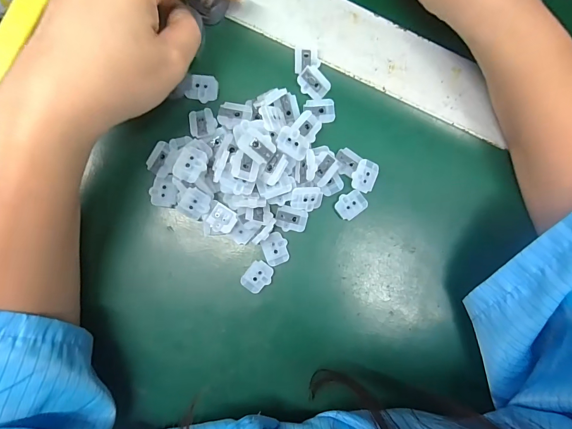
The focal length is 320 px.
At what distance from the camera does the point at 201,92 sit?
0.727 ft

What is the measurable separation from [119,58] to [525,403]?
29.3 centimetres

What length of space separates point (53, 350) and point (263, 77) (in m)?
0.204

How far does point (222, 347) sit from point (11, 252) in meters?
0.125

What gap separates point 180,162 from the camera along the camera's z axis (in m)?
0.203

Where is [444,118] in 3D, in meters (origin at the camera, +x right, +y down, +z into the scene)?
(0.115, -0.068, 0.226)

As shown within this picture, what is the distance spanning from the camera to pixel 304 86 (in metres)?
0.224

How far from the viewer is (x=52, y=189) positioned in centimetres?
16.4

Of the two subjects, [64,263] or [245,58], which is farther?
[245,58]

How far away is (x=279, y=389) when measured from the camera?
21.3 cm

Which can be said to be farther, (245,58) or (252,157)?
(245,58)

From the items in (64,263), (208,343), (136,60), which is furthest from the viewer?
(208,343)

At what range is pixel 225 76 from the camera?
22.7cm

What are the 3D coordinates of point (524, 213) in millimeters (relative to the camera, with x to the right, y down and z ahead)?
(173, 0, 219)

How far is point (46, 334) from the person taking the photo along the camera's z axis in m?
0.168

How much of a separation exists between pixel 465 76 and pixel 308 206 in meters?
0.150

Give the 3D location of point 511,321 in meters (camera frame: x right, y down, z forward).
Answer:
(0.137, 0.065, 0.179)

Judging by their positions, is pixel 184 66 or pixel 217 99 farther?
pixel 217 99

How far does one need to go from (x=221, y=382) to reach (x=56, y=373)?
9.3 cm

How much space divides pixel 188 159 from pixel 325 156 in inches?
3.37

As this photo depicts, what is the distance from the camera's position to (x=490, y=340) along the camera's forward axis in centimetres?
19.1

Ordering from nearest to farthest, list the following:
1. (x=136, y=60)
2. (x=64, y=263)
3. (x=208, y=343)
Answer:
(x=136, y=60), (x=64, y=263), (x=208, y=343)

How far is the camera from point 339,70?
0.229m
